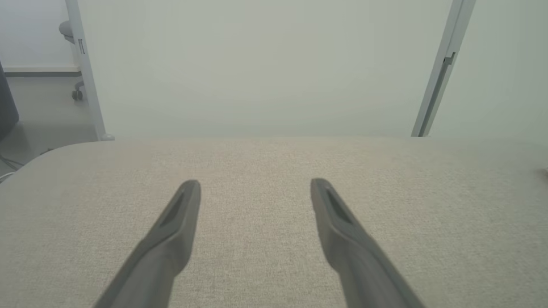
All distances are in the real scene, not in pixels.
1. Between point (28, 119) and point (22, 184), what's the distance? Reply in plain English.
They're about 187.1 cm apart.
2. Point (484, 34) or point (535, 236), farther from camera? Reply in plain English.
Point (484, 34) is farther.
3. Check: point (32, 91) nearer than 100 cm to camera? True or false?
false
